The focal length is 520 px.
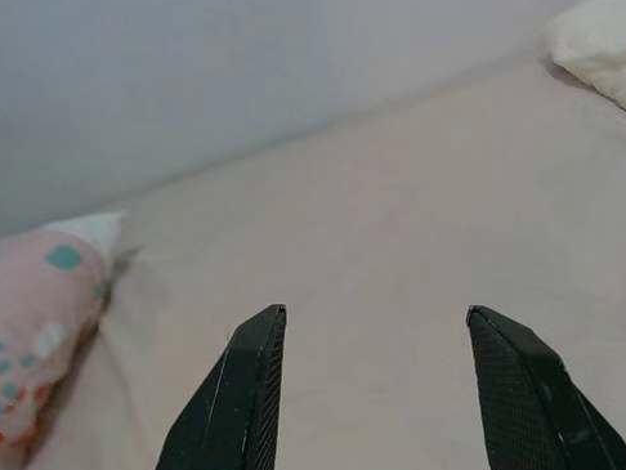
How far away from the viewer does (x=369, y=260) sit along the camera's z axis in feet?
1.839

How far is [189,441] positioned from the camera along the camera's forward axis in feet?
0.232

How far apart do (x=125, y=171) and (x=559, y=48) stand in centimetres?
73.0

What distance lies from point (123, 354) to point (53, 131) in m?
0.508

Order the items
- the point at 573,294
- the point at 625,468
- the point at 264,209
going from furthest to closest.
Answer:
the point at 264,209 → the point at 573,294 → the point at 625,468

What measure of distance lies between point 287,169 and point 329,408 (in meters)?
0.465

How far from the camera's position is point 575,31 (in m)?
0.726

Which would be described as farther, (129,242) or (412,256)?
(129,242)

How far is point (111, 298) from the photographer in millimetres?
697

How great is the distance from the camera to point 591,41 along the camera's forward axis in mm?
684

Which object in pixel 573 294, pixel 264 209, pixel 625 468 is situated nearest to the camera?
pixel 625 468

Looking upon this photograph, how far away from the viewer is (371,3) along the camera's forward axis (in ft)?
2.689

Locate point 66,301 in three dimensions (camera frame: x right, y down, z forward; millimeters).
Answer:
(-278, 76, 595)

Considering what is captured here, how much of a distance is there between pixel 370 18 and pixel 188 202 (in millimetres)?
405

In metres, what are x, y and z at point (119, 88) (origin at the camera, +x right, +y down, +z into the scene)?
(-0.317, -0.240, 0.877)

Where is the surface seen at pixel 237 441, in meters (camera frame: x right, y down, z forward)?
(-0.010, 0.028, 0.070)

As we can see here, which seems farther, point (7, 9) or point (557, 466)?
point (7, 9)

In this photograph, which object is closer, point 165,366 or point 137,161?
point 165,366

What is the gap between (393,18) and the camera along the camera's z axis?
32.62 inches

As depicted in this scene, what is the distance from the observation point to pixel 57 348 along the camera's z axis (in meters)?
0.555

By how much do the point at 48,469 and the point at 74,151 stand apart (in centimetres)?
59.8

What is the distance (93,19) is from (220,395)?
898 millimetres

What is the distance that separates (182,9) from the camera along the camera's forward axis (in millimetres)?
825
